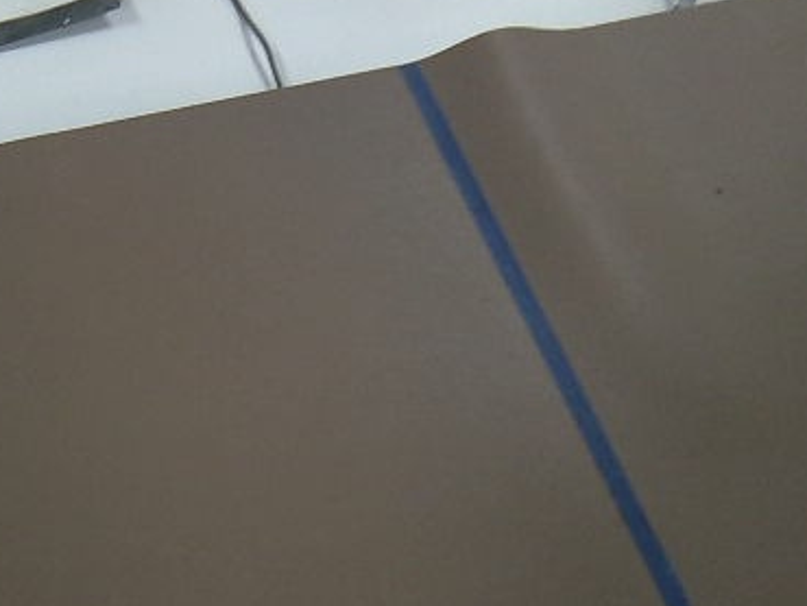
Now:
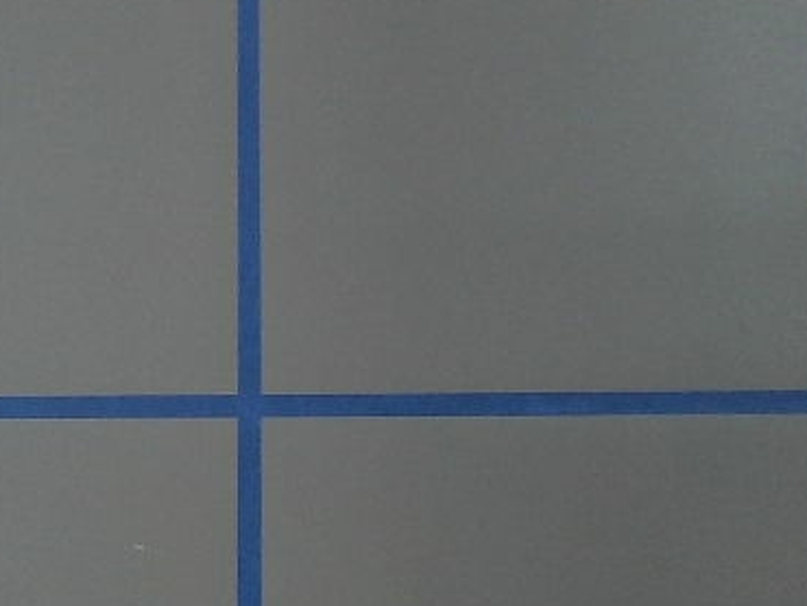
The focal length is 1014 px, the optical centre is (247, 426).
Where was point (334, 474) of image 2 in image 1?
out of view
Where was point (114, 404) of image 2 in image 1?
out of view
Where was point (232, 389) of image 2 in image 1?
out of view
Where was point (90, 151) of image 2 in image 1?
out of view
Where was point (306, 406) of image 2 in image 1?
out of view
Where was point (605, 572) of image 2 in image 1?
out of view
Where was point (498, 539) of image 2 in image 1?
out of view
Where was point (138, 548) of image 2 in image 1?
out of view
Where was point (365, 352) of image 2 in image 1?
out of view
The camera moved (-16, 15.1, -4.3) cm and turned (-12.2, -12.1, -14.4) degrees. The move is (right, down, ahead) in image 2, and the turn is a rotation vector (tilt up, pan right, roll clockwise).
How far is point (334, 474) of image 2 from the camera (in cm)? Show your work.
In image 1: out of view, so can't triangulate
Depth by eye ≈ 41.5 cm
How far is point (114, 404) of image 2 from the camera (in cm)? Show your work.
In image 1: out of view, so can't triangulate
Depth by eye ≈ 42.7 cm
